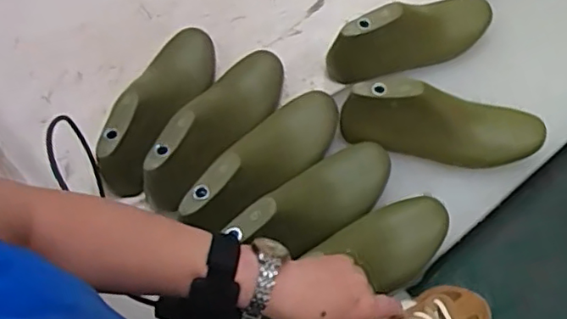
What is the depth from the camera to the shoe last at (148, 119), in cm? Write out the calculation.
Edges: (205, 32), (106, 186)
Real size across the view ≈ 20.7 cm
Size in pixels = √((205 − 106)² + (186 − 32)²) = 183 px
Focal length ≈ 580 px
Distance = focal length × real size ÷ size in pixels = 580 × 20.7 ÷ 183 = 65.6 cm
